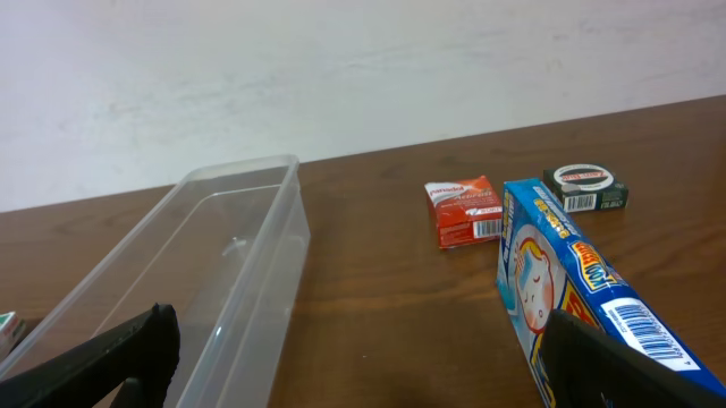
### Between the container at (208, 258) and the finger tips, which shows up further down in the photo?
The finger tips are further down in the photo.

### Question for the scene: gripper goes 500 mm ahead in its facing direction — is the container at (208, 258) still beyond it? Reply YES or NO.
NO.

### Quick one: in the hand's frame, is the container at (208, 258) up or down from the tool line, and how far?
The up/down move of the end effector in its own frame that lines it up with the container at (208, 258) is 151 mm down.

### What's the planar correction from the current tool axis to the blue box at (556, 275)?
The alignment correction needed for the blue box at (556, 275) in the gripper's frame is 108 mm right and 49 mm down.

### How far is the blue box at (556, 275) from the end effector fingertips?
The blue box is located 152 mm from the end effector's fingertips.

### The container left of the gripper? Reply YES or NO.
YES.

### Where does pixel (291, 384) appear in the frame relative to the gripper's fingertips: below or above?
In the frame, pixel (291, 384) is below the gripper's fingertips.

